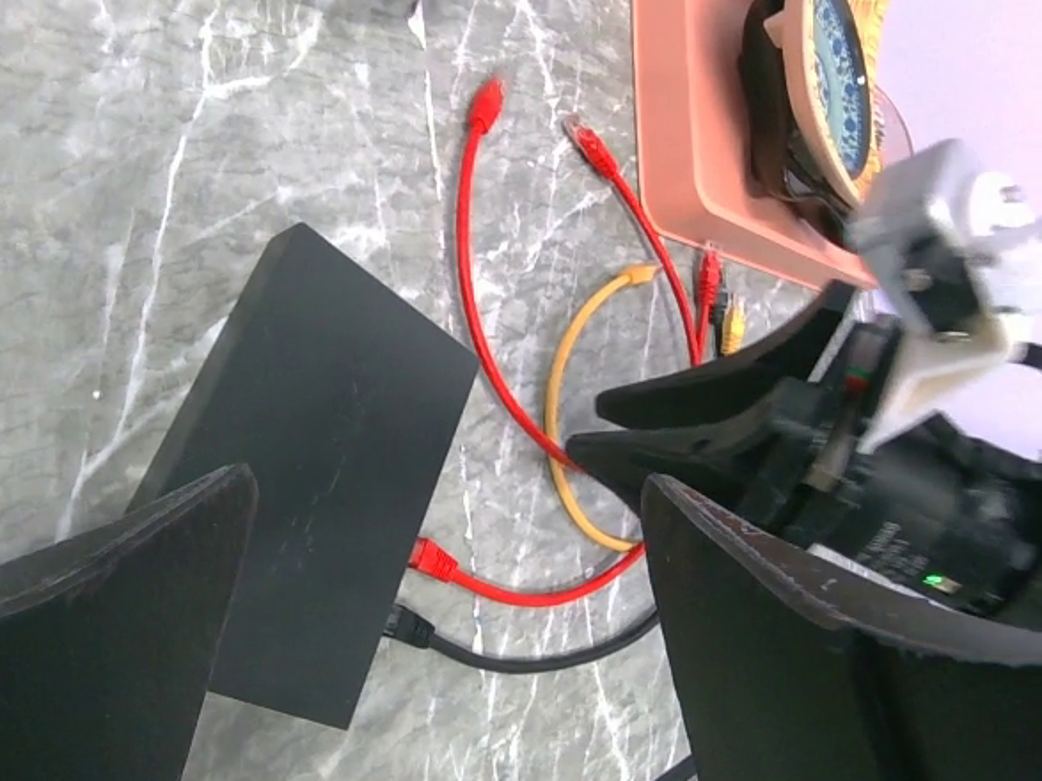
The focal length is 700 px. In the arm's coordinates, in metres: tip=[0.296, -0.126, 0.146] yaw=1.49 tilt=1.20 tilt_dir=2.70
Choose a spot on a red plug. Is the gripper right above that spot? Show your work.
Red plug: pixel (432, 560)
Spot straight below the gripper: (204, 500)
Offset right in the picture ≈ 0.092 m
Offset up in the picture ≈ -0.022 m
Picture right, in the arm's axes = (cos(yaw), sin(yaw)) = (cos(1.49), sin(1.49)) = (0.081, 0.997)
Picture up, in the arm's axes = (-sin(yaw), cos(yaw)) = (-0.997, 0.081)
Move = offset right × picture right + offset up × picture up = 0.092 × (0.081, 0.997) + (-0.022) × (-0.997, 0.081) = (0.029, 0.090) m
Target = tip + move = (0.296, -0.126) + (0.029, 0.090) = (0.325, -0.036) m
Length of the move = √(0.029² + 0.090²) = 0.095 m
Lined up (within 0.02 m)? 0.095 ≥ 0.02, so no
